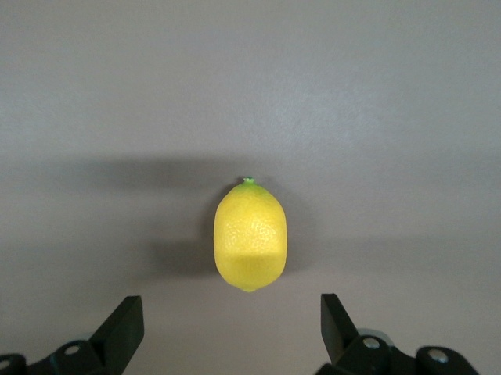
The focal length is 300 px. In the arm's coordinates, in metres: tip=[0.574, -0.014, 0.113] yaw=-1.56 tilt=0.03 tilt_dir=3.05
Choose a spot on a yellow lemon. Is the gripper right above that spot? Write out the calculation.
Yellow lemon: pixel (249, 222)
Where the gripper would land: (237, 258)
Error right in the picture ~ 0.009 m
Error up in the picture ~ 0.027 m
Picture right, in the arm's axes = (cos(yaw), sin(yaw)) = (cos(-1.56), sin(-1.56)) = (0.011, -1.000)
Picture up, in the arm's axes = (-sin(yaw), cos(yaw)) = (1.000, 0.011)
Move = error right * picture right + error up * picture up = 0.009 * (0.011, -1.000) + 0.027 * (1.000, 0.011) = (0.027, -0.009) m
Goal = tip + move = (0.574, -0.014) + (0.027, -0.009) = (0.601, -0.023) m
Length of the move = sqrt(0.027**2 + (-0.009)**2) = 0.028 m
Lined up (within 0.02 m)? 0.028 >= 0.02, so no
